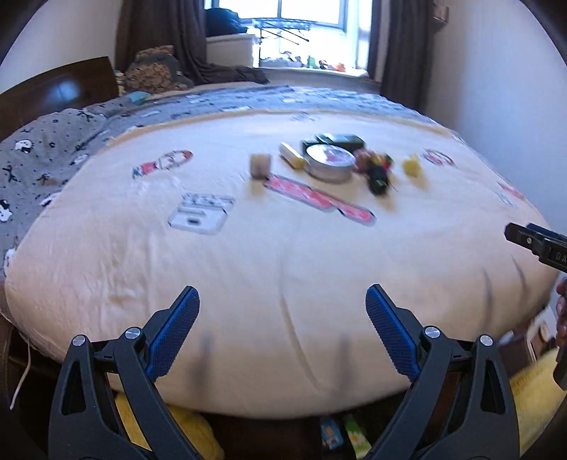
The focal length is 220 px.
[request] Who's farther from the camera here, the spot at (x=201, y=216) or the yellow bottle @ (x=412, y=166)?
[reply] yellow bottle @ (x=412, y=166)
[request] What's the length of the vector from the dark box @ (x=335, y=141) to the small tape roll @ (x=260, y=165)? [m] Digits only.
[reply] 0.140
[request] What's the depth to the round tin @ (x=330, y=163)? [m] Digits only.
[reply] 0.271
